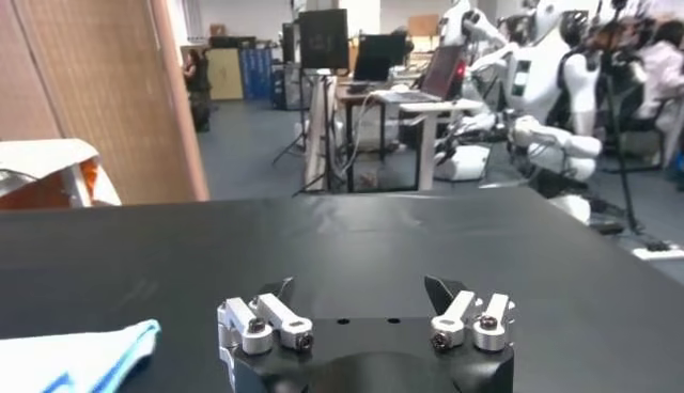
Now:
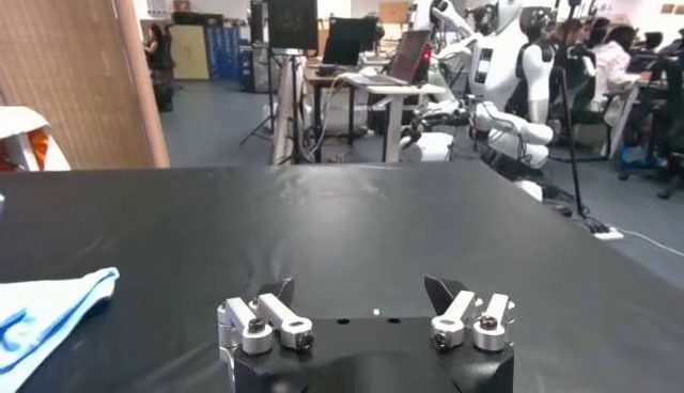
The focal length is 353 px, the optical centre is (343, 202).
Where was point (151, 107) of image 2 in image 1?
[189, 131]
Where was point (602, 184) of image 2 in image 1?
[657, 196]
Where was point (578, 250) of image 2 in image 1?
[655, 297]
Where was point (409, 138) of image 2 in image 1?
[444, 153]
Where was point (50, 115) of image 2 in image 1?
[100, 144]
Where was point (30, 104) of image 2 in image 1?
[82, 134]
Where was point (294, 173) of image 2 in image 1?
[331, 205]
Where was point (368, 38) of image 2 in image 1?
[398, 54]
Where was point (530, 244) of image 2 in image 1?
[596, 288]
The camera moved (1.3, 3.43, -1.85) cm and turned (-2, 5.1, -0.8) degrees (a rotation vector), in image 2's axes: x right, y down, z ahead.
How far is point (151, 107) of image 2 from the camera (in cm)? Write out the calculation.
In image 1: (189, 131)
Lens distortion: small
With the camera's turn undone = (189, 131) rotated by (2, -5.1, 0.8) degrees = (150, 112)
Parallax in y = 112 − 107 = 5 px, too small to triangulate
Depth ≈ 144.4 cm
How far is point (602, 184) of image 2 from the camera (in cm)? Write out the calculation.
In image 1: (657, 196)
Lens distortion: small
With the camera's turn undone = (657, 196) rotated by (2, -5.1, 0.8) degrees = (605, 188)
Parallax in y = 188 − 184 = 4 px, too small to triangulate
Depth ≈ 278.0 cm
